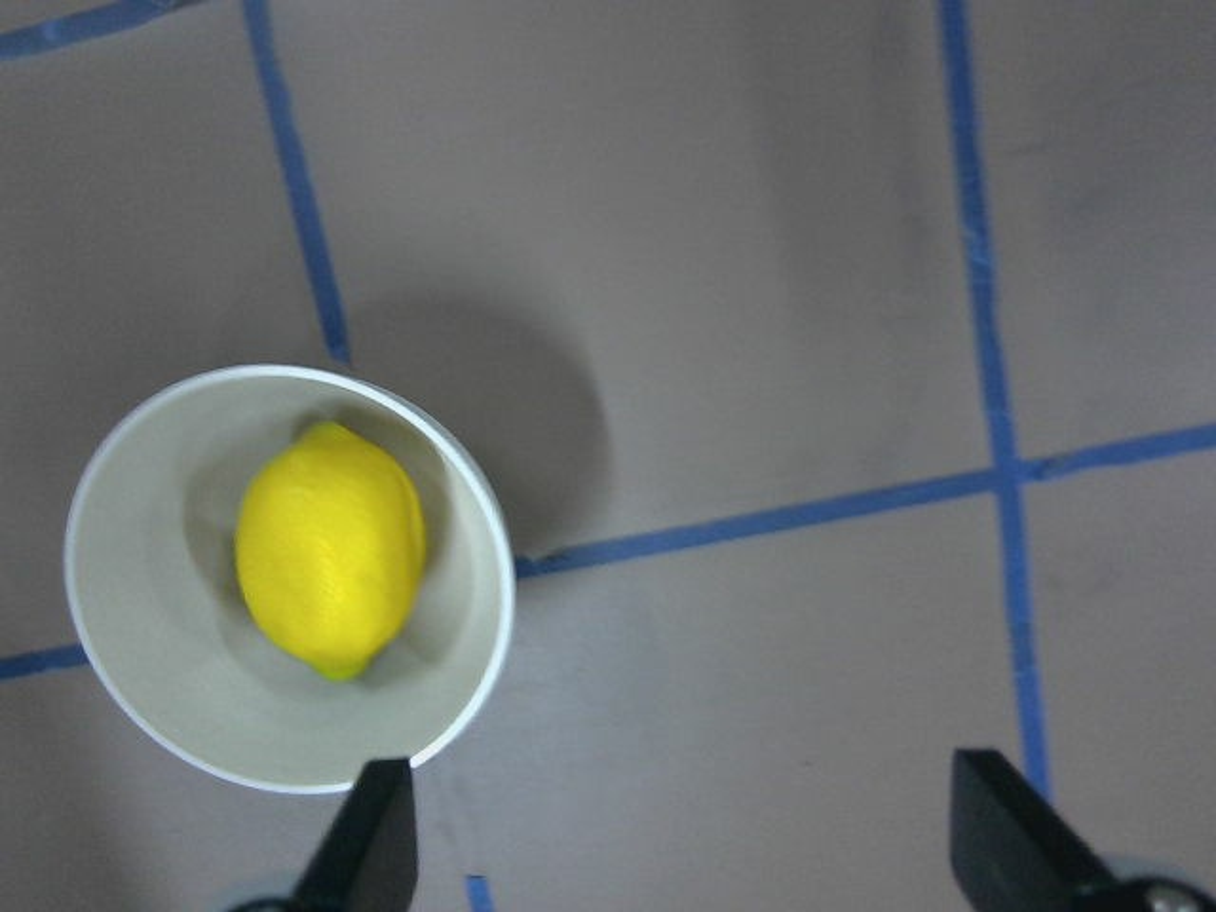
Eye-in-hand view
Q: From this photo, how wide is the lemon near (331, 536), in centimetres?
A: 7.4 cm.
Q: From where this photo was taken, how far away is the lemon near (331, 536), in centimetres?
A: 30.8 cm.
